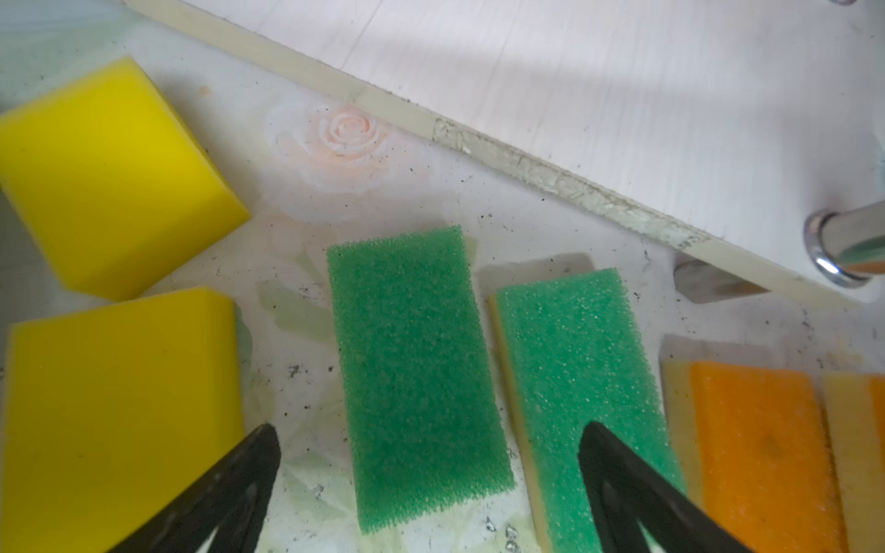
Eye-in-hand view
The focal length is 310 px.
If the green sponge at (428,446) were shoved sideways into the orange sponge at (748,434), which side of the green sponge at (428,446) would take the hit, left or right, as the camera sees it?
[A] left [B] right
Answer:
B
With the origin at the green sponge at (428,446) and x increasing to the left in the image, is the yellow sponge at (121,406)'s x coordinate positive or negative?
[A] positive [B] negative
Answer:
A
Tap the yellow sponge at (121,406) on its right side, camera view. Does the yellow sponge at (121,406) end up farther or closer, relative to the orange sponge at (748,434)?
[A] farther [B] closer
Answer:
A
